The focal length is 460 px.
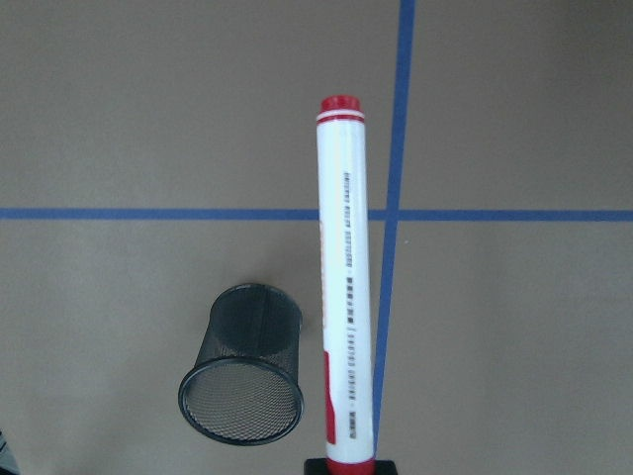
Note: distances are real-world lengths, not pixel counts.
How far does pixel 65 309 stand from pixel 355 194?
382 millimetres

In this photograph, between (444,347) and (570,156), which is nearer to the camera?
(570,156)

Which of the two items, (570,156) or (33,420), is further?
(33,420)

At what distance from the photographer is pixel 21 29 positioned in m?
0.279

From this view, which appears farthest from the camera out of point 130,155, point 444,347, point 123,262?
point 444,347

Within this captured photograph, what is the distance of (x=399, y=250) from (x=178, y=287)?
19.1 centimetres

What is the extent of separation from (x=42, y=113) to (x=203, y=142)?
0.109 metres

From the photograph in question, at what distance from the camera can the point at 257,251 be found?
0.375m

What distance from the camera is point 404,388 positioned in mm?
450

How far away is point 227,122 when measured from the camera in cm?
30.6

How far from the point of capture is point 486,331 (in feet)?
1.329

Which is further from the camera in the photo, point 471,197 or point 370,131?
point 471,197

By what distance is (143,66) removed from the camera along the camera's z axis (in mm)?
288

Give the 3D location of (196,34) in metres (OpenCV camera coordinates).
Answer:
(-0.072, -0.124, 0.276)

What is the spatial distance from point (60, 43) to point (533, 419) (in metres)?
0.523

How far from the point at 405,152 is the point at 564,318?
21.3 centimetres

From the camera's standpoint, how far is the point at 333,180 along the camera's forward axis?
12.0cm

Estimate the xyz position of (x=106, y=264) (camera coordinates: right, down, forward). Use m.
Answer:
(-0.176, 0.021, 0.385)

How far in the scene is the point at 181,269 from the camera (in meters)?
0.387

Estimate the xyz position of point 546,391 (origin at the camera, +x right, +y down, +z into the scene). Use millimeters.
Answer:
(224, 148, 447)

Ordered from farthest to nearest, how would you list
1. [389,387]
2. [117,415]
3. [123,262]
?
1. [117,415]
2. [389,387]
3. [123,262]

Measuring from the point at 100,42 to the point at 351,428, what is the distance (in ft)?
0.900

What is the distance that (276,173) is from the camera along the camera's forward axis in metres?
0.333
